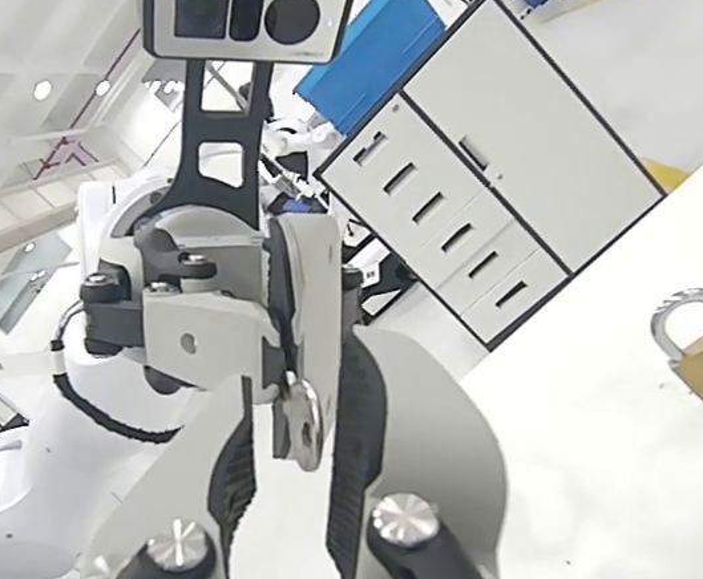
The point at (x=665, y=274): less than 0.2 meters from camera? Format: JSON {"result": false}
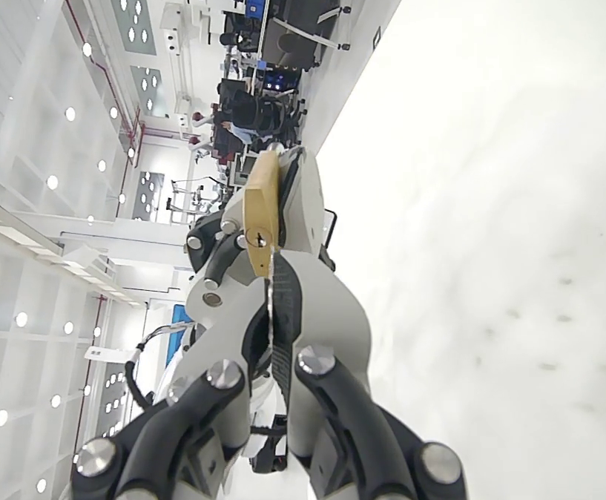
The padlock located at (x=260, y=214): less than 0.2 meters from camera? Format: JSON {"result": true}
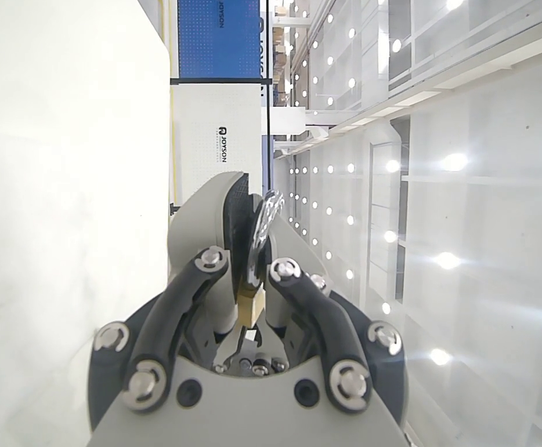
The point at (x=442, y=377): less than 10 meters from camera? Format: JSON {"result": true}
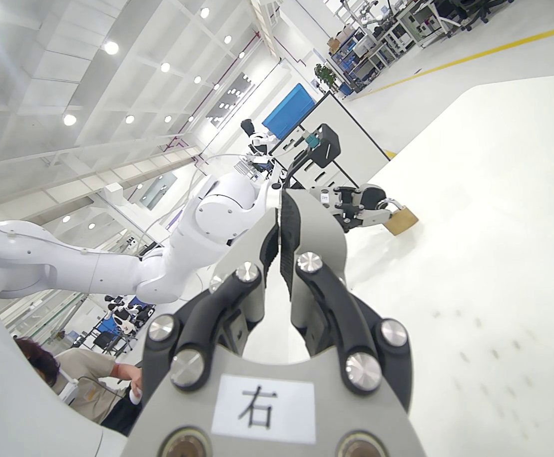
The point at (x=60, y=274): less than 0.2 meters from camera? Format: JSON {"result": false}
